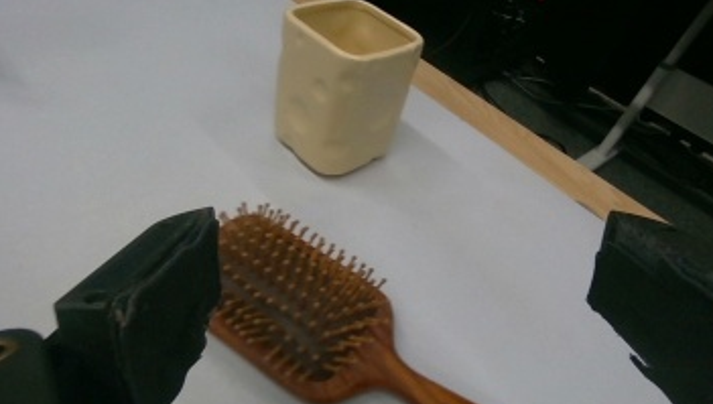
**Question:** Compute the norm of the vector from the surface at (476, 151) to the surface at (661, 305). Report lengths in millimetres.
**Answer:** 373 millimetres

**Question:** Camera-to-surface at (25, 13) range in millimetres?
**Answer:** 441 millimetres

**Question:** Where along the depth axis is the surface at (476, 151), counting from the camera in millimetres?
**Answer:** 432 millimetres

**Question:** Check whether the distance from the camera to the surface at (622, 370) is below 120 millimetres.
**Answer:** no

**Question:** Give me the range from the camera to the surface at (254, 189). Report lengths in millimetres.
**Answer:** 336 millimetres

**Question:** Distance from camera to the surface at (523, 102): does it exceed 1000 millimetres?
**Answer:** yes

